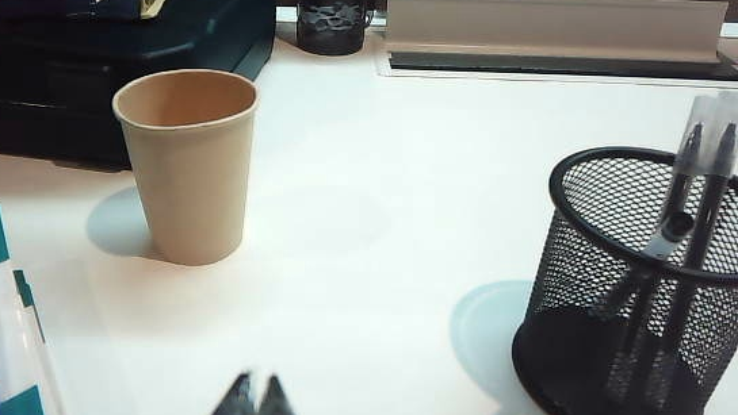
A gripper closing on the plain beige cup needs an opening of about 6.0 centimetres.
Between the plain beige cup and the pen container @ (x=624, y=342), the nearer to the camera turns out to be the pen container.
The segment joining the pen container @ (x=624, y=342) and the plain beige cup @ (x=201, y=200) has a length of 20.4 centimetres.
